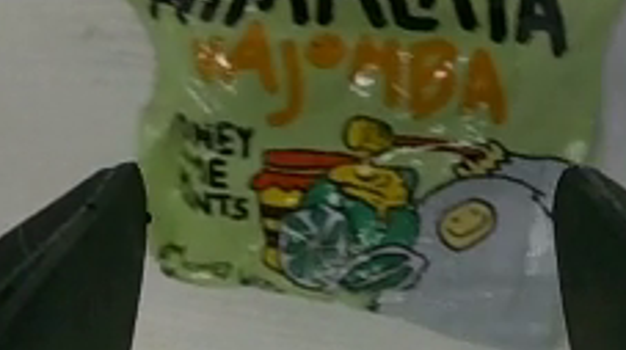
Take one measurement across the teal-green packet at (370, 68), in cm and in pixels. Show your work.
Actual size ≈ 7.6 cm
Opposite edges: (157, 52), (599, 87)
Apparent size = √((599 - 157)² + (87 - 52)²) = 443 px
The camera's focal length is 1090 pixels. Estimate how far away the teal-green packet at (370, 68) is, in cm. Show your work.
Distance = focal length × actual size / apparent size = 1090 × 7.6 / 443 = 18.7 cm
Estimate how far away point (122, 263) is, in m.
0.133
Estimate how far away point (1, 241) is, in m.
0.112
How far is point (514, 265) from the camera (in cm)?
19.2
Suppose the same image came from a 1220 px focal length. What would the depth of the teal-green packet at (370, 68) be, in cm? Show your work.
Distance = focal length × actual size / apparent size = 1220 × 7.6 / 443 = 20.9 cm
